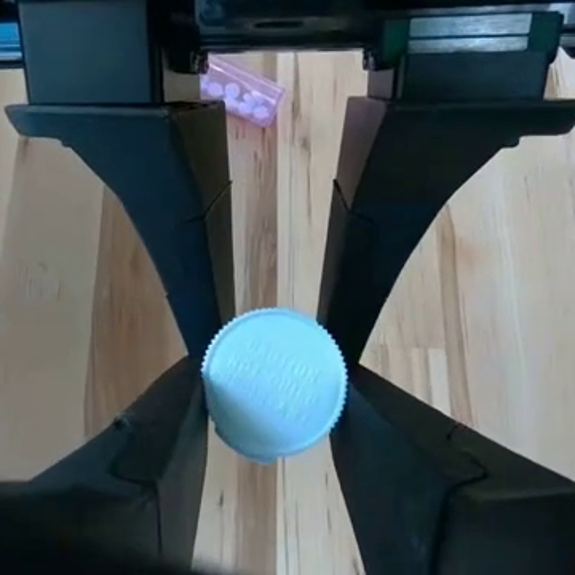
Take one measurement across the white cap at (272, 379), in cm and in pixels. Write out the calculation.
Actual size ≈ 2.6 cm
Edge pixels: (251, 310), (296, 453)
Size in the image = √((296 − 251)² + (453 − 310)²) = 150 px
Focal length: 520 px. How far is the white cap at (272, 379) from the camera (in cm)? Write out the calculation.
Distance from the camera = focal length × actual size / size in the image = 520 × 2.6 / 150 = 9.0 cm
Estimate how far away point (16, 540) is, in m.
0.04
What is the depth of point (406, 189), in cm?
9.4
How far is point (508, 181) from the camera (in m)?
0.30
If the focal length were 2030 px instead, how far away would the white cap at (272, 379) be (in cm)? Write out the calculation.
Distance from the camera = focal length × actual size / size in the image = 2030 × 2.6 / 150 = 35.2 cm
